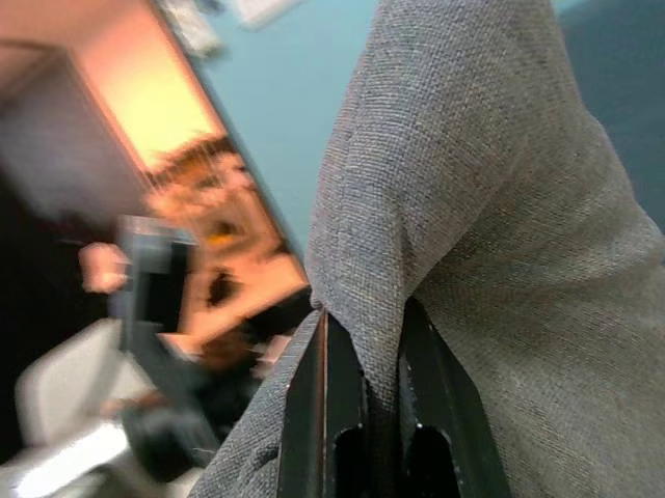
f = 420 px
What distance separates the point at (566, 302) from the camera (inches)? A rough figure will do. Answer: 4
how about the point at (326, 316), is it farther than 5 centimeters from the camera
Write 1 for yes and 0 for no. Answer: 1
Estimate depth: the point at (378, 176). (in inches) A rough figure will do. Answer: 3
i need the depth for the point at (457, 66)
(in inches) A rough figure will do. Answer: 3
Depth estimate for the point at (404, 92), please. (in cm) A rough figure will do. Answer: 7
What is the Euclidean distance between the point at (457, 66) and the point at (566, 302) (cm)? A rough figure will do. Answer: 7
